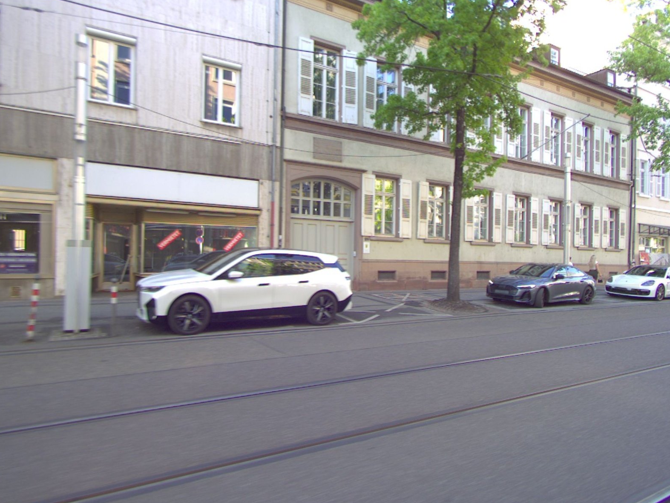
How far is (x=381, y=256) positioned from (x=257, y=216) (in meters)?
5.50

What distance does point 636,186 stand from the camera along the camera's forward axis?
28355 mm

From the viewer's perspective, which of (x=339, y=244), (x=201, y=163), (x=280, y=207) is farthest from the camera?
(x=339, y=244)

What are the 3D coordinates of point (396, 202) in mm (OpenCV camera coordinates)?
(2557, -1957, 17687)

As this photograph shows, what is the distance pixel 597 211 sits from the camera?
25.6 metres

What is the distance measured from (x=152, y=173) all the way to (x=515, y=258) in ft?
57.1

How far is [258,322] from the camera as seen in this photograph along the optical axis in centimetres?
945

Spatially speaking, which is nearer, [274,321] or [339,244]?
[274,321]

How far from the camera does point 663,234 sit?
29.8 meters

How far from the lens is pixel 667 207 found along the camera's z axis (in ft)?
98.4

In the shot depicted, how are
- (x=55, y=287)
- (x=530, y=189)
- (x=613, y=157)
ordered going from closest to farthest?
(x=55, y=287), (x=530, y=189), (x=613, y=157)

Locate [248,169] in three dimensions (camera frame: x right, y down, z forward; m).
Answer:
(-2.97, -2.70, 14.22)

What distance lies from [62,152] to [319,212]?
27.6 ft

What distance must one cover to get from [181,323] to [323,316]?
3.18 m

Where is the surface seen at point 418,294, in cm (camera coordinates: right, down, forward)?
(305, 153, 1540)

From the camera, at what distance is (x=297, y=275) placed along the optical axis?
9.47 metres

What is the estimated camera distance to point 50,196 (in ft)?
37.2

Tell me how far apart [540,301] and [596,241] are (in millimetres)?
13397

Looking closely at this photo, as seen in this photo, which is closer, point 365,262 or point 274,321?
point 274,321

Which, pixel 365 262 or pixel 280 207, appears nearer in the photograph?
pixel 280 207

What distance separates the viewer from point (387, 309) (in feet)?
39.5

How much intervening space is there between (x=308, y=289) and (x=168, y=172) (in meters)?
6.52

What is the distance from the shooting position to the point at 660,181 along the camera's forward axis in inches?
1179
